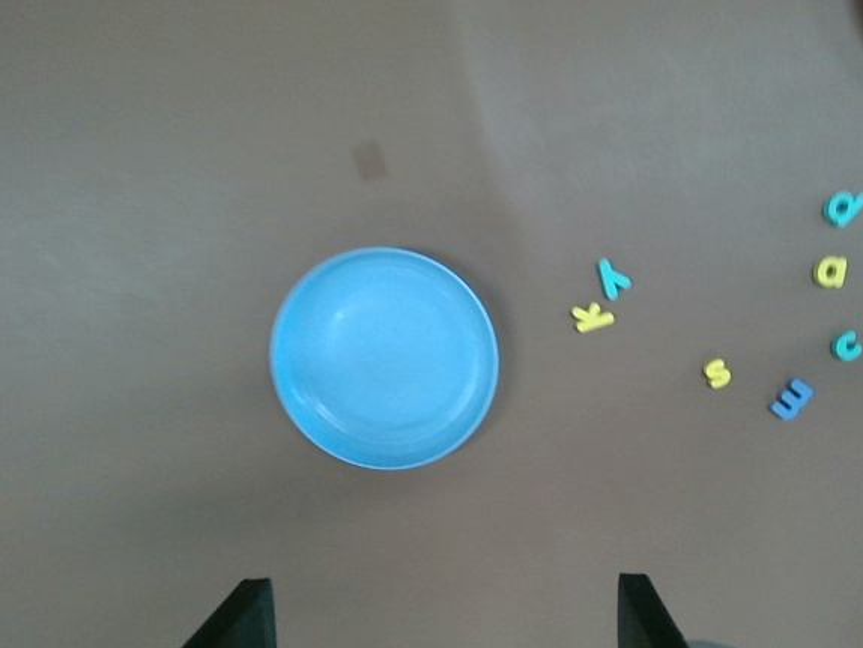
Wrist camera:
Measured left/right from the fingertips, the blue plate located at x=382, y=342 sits 8.3 cm left.
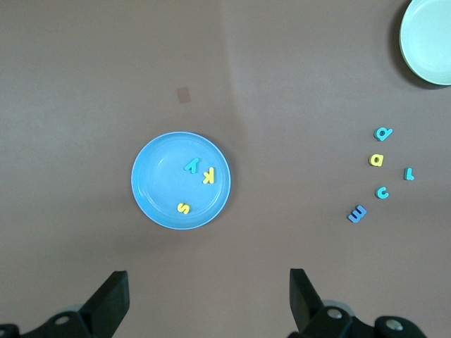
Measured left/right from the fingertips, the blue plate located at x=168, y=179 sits 11.3 cm left.
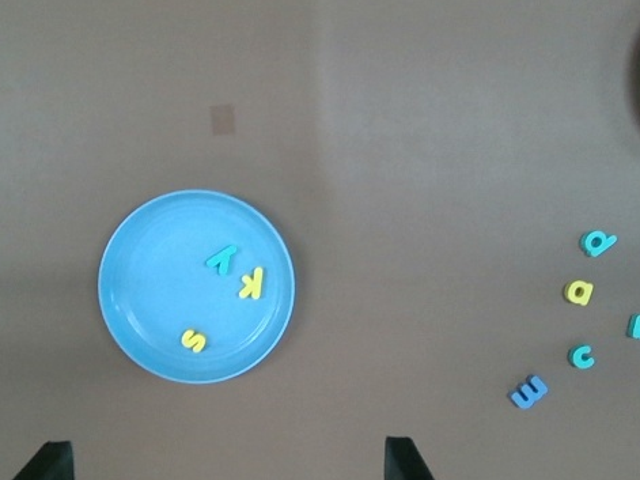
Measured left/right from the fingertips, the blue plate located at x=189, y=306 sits 7.0 cm left.
